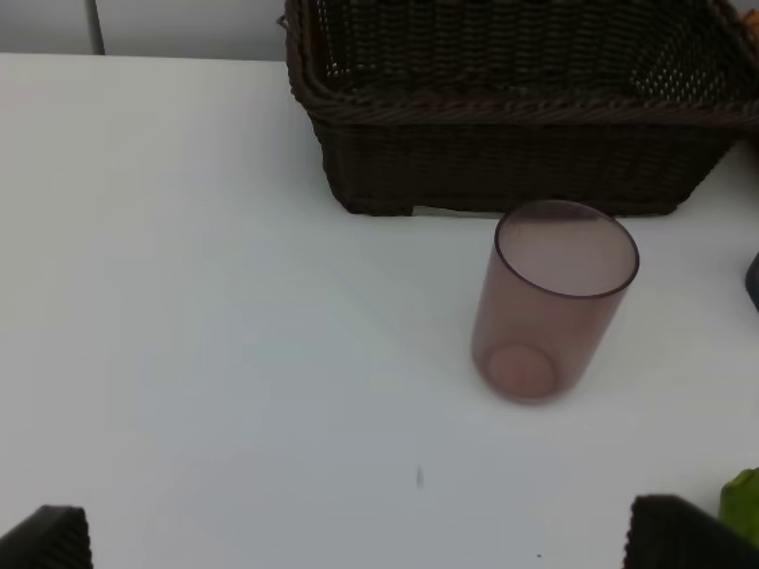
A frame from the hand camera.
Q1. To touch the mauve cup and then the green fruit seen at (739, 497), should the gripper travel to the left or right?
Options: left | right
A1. right

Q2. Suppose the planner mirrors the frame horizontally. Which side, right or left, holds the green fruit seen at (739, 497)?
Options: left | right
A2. left

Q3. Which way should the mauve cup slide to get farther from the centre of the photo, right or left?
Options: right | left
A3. right

